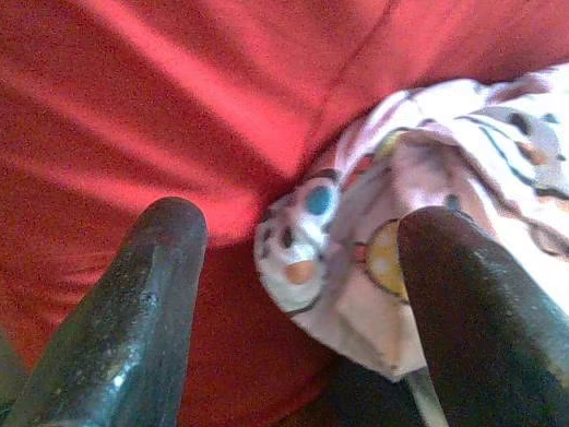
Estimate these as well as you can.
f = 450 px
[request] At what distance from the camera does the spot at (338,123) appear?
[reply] 428 millimeters.
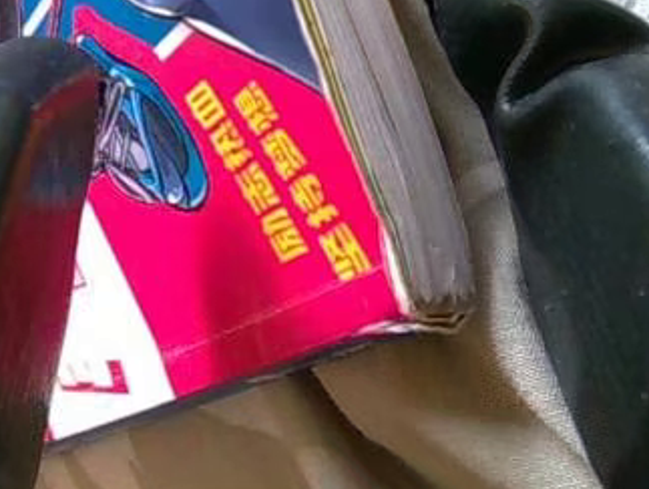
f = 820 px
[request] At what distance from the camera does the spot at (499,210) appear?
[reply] 103 millimeters.
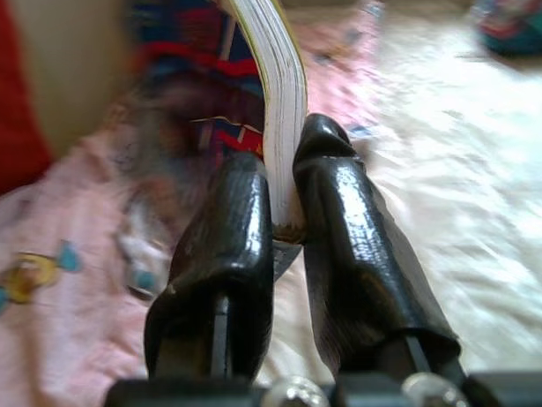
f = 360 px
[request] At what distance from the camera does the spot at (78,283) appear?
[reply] 464 millimeters.
